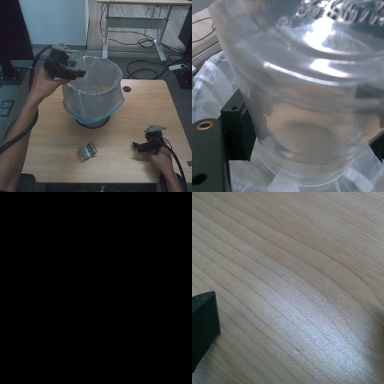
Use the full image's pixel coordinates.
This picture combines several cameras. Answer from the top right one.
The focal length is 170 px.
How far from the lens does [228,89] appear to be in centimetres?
24.3

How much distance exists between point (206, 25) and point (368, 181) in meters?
2.183

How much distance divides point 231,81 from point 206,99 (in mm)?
53

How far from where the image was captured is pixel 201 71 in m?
0.220

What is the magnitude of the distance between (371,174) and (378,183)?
11mm

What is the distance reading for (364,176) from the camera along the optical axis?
0.429ft

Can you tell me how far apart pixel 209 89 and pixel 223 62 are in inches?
1.71

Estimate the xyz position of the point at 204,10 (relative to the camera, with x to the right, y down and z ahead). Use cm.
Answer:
(-98.6, -100.8, 209.9)

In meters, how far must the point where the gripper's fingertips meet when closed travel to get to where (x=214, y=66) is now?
0.164

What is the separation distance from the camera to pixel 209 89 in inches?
8.55

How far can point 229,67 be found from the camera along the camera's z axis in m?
0.251

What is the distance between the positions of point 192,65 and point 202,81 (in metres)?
1.508

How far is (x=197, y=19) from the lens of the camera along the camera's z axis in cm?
200.3

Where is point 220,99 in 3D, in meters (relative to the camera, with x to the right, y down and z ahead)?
(-0.087, 0.005, 0.230)

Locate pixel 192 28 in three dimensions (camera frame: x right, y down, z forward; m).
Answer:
(-1.026, -0.728, 1.917)

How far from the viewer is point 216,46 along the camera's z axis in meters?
1.694

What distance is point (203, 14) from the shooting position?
2.064 meters

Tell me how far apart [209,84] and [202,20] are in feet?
7.008

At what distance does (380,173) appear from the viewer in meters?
0.132

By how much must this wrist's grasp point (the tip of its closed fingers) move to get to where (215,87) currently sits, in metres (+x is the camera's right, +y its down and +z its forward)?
(-0.107, -0.013, 0.114)
